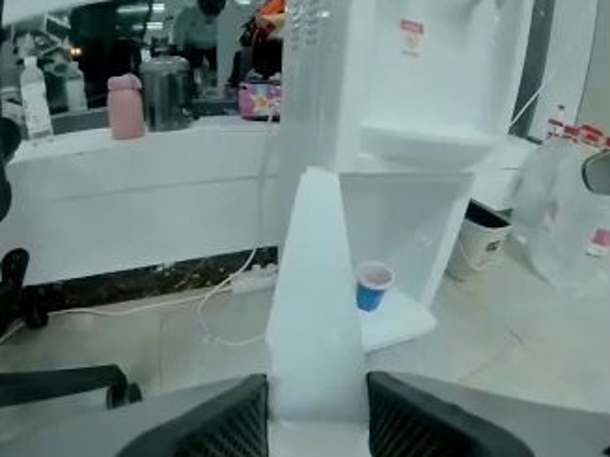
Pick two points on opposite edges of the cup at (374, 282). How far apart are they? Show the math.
Actual size ≈ 9.8 cm
Endpoints: (374, 262), (374, 310)
Size in pixels = 310 - 262 = 48 px
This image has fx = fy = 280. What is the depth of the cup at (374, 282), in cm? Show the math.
Depth = focal length * actual size / size in pixels = 280 * 9.8 / 48 = 57.2 cm
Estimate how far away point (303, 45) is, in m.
0.36
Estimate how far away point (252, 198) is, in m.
0.63
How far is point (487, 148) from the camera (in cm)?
35.1
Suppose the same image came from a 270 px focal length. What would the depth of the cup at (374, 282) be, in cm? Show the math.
Depth = focal length * actual size / size in pixels = 270 * 9.8 / 48 = 55.1 cm
